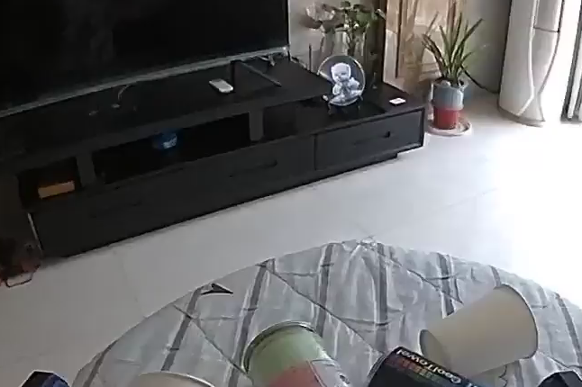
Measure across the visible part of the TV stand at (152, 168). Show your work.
Actual span ~ 50.1 cm
Opposite edges: (126, 87), (171, 224)
Span in pixels = sqrt((171 - 126)**2 + (224 - 87)**2) = 144 px
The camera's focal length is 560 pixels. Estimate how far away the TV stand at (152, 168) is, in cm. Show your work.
Distance = focal length * actual span / span in pixels = 560 * 50.1 / 144 = 194.8 cm
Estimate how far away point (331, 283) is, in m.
0.57
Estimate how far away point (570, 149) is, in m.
2.42
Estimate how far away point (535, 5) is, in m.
2.38
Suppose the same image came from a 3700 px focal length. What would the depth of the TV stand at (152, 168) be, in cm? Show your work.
Distance = focal length * actual span / span in pixels = 3700 * 50.1 / 144 = 1287.3 cm
